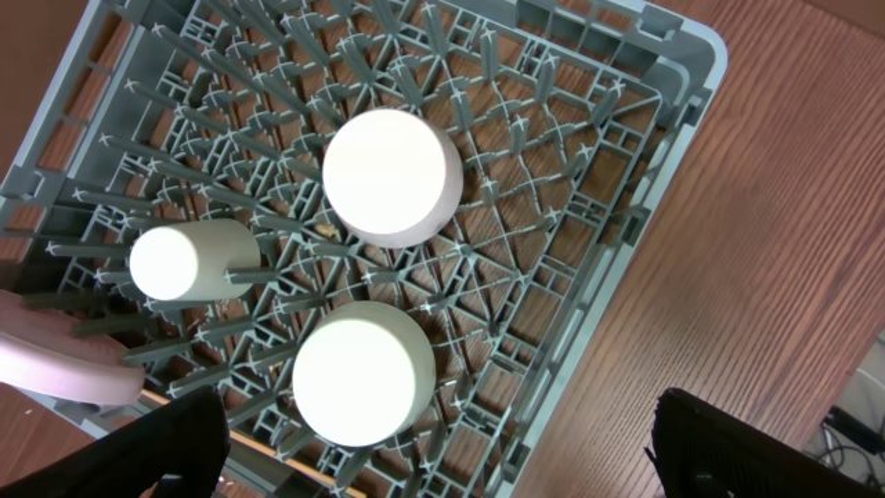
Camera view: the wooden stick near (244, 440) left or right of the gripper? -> Left, that's it.
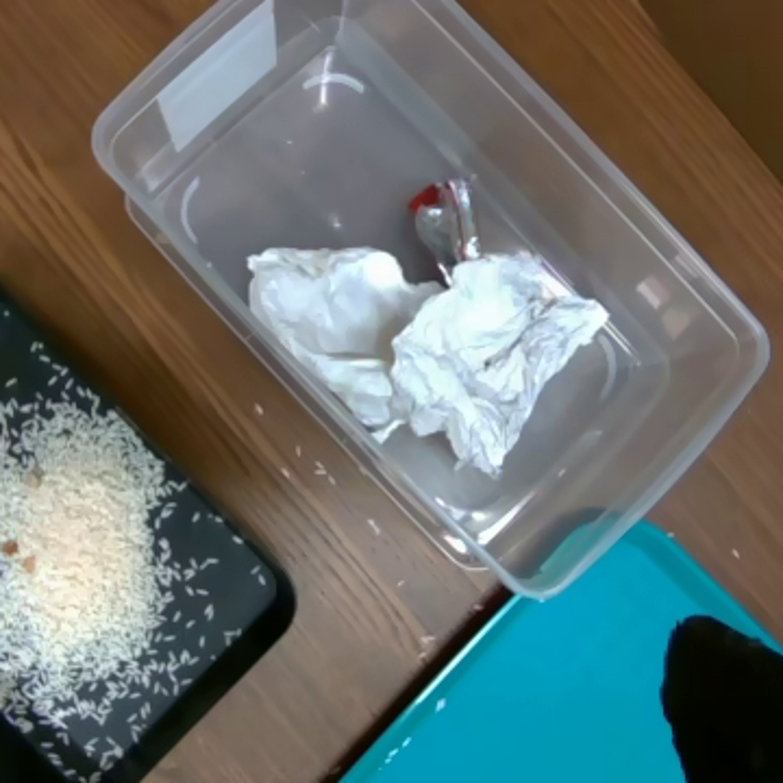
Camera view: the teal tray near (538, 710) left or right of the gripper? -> Right, that's it.
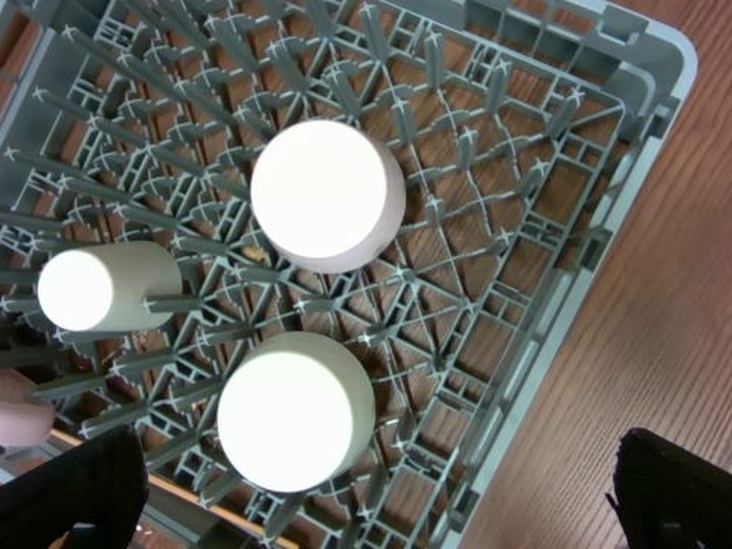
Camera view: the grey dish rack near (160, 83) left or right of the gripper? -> Left, that's it.
